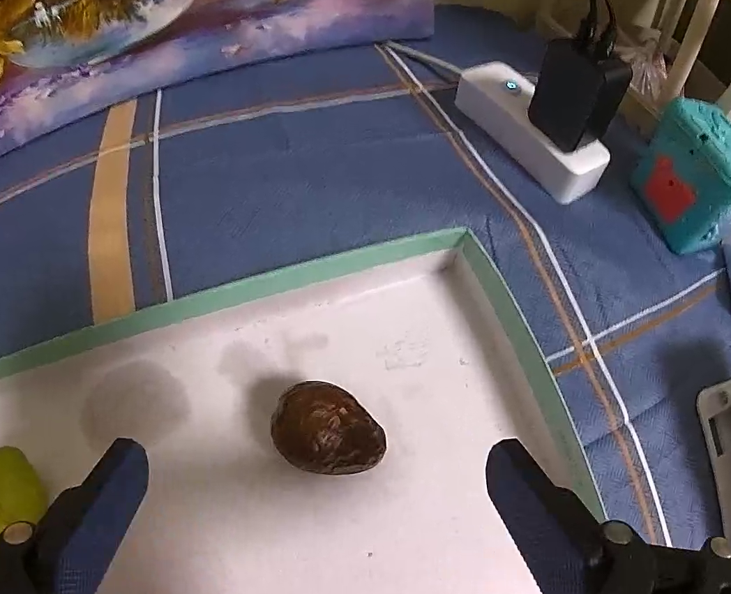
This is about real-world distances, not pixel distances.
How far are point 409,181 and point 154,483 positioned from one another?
21.3cm

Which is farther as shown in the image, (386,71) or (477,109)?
(386,71)

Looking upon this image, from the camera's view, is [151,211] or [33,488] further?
[151,211]

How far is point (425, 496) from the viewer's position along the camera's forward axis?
0.165m

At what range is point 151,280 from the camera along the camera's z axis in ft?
0.676

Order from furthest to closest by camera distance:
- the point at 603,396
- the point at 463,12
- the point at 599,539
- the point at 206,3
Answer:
1. the point at 463,12
2. the point at 206,3
3. the point at 603,396
4. the point at 599,539

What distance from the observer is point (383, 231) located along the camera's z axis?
0.751 feet

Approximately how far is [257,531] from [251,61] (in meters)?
0.345

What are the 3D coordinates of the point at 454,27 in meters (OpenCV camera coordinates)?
(0.100, -0.280, 0.377)

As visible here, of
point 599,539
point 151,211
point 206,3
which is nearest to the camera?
point 599,539

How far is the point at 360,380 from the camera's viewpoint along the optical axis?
19.0cm

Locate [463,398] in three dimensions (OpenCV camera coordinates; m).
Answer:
(0.045, 0.046, 0.187)

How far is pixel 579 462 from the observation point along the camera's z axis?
0.150m

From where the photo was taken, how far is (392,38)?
13.43 inches

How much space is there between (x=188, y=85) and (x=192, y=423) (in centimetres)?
27.7

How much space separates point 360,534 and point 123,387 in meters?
0.130

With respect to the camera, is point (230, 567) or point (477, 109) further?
point (477, 109)

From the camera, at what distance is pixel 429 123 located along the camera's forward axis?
11.18 inches

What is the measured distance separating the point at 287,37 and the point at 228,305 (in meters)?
0.258

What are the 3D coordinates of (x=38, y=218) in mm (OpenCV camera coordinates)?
(-222, -59, 227)

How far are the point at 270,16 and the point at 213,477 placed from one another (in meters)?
0.337

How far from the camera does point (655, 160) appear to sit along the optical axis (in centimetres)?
23.7

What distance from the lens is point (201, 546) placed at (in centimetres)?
14.7
